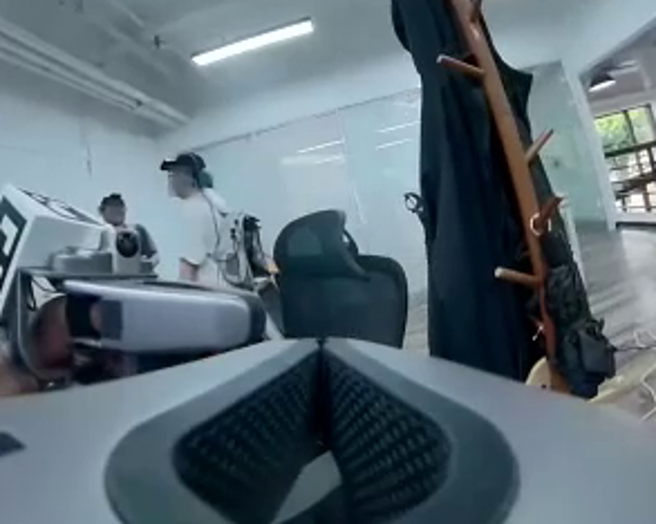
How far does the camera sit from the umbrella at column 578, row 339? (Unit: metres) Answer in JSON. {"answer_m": 0.50}
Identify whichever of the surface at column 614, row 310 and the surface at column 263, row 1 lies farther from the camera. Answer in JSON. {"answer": "surface at column 263, row 1"}
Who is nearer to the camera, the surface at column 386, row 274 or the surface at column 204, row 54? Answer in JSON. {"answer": "surface at column 386, row 274"}
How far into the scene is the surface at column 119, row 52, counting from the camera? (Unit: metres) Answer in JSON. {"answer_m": 2.96}
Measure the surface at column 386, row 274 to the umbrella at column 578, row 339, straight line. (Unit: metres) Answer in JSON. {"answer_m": 0.40}
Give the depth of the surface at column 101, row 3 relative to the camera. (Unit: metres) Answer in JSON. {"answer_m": 2.24}
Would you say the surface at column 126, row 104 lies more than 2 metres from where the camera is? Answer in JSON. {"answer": true}
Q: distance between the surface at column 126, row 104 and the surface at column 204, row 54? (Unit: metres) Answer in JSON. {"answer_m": 1.13}
